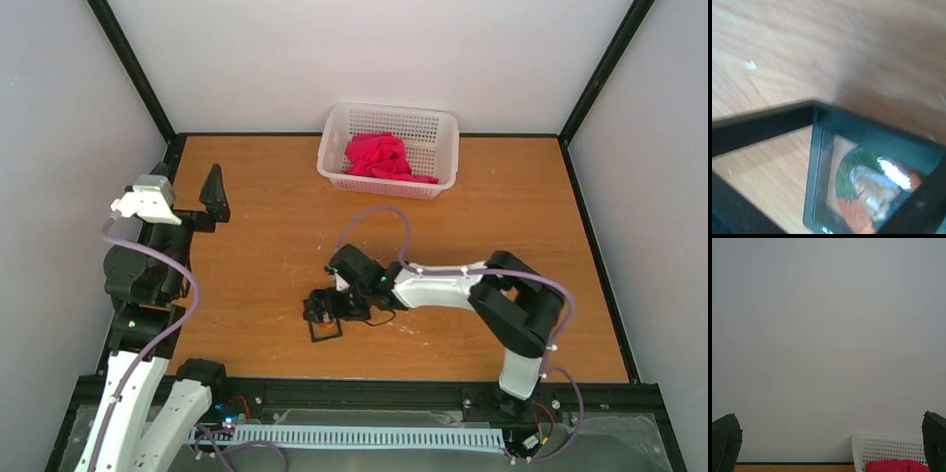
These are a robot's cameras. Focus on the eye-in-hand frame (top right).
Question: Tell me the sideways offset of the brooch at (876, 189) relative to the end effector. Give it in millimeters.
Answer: Right: 18 mm

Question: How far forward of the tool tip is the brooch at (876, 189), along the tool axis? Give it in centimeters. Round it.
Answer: 2 cm

